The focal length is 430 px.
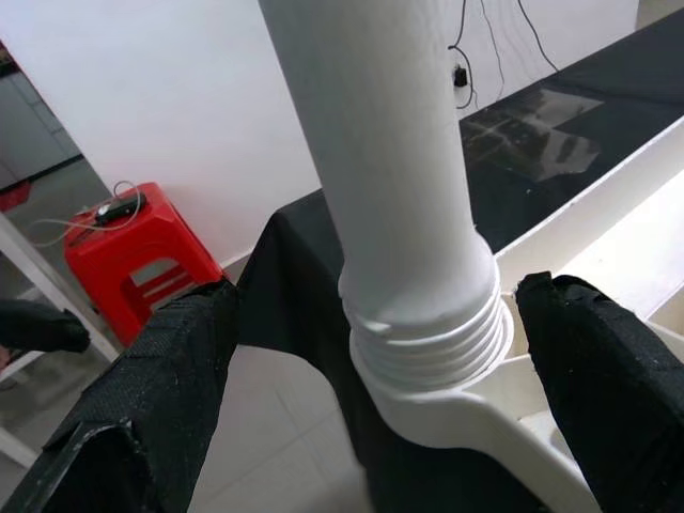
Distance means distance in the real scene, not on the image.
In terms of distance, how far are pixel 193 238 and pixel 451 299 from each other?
1.098 m

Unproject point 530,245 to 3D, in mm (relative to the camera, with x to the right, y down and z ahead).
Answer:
(88, -4, 202)

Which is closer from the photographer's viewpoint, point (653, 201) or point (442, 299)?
point (442, 299)

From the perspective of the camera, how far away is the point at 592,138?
0.293 metres

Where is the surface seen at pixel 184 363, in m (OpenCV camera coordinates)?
(-0.027, 0.019, 0.074)

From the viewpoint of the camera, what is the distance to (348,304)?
150mm

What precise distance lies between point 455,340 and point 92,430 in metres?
0.103

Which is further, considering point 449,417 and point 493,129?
point 493,129

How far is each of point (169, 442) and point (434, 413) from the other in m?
0.107

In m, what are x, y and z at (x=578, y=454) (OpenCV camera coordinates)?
(0.044, 0.037, 0.080)

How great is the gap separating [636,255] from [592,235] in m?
0.022

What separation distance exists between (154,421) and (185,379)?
0.010 m

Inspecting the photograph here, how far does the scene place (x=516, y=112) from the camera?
1.143 ft

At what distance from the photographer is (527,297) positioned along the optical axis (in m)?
0.098

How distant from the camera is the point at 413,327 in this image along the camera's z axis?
0.441 feet

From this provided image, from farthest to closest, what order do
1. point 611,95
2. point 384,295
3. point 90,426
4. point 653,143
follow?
point 611,95
point 653,143
point 384,295
point 90,426

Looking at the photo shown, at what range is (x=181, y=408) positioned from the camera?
0.236ft

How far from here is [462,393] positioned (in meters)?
0.142

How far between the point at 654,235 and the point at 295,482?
86.8cm

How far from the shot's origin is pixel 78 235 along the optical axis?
1059 mm

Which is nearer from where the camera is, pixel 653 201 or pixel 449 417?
pixel 449 417

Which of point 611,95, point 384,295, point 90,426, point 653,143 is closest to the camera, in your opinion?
point 90,426

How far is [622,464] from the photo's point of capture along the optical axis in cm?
6.8
